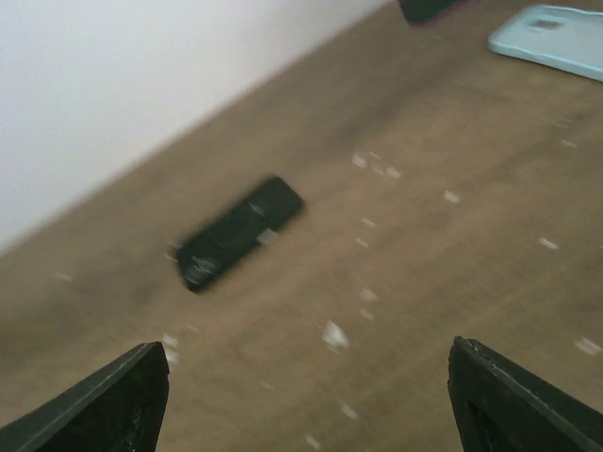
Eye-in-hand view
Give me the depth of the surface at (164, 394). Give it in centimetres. ~9.7 centimetres.
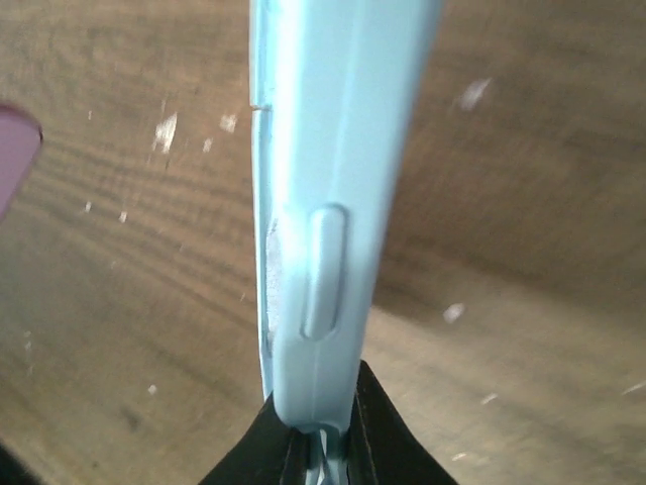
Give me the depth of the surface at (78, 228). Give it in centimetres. ~25.1 centimetres.
